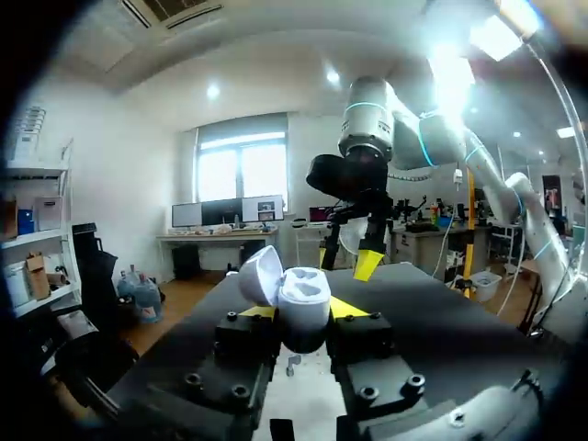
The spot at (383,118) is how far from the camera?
0.26 m
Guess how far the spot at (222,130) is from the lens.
2.82 m
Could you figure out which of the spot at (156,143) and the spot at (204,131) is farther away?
the spot at (204,131)
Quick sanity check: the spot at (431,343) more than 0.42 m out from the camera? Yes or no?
no
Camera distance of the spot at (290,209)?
2.87 m
